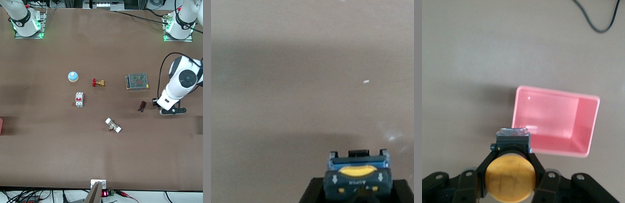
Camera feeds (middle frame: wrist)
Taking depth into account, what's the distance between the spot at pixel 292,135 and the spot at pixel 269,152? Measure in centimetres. 1.8 centimetres
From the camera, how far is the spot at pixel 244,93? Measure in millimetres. 221 millimetres
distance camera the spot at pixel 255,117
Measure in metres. 0.223 metres
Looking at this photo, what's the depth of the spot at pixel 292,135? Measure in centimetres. 22.1 centimetres
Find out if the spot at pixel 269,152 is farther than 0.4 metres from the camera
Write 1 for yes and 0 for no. 0
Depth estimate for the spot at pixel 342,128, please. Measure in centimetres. 21.4 centimetres
